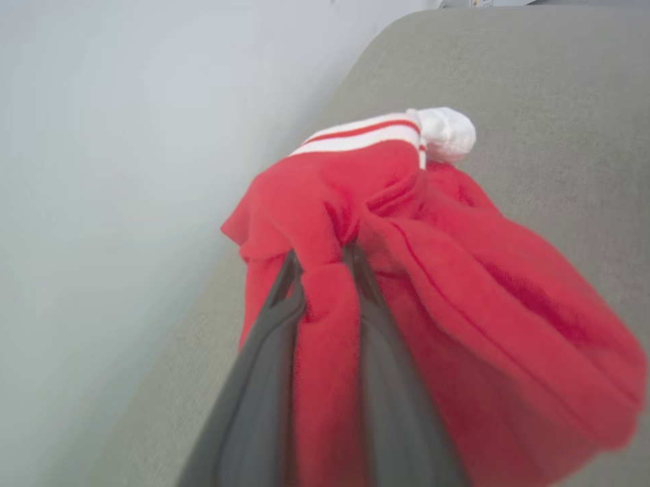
Query: Judge whether pixel (186, 164) lies more than 1100 mm away from the camera. (Y/N)
Result: N.
Query: Let me know the depth of pixel (40, 36).
Result: 284 mm.
Query: Depth to pixel (94, 362), please.
Result: 443 mm.
Query: Is it pixel (150, 226) or pixel (73, 59) that's closer to the camera?
Result: Pixel (73, 59).
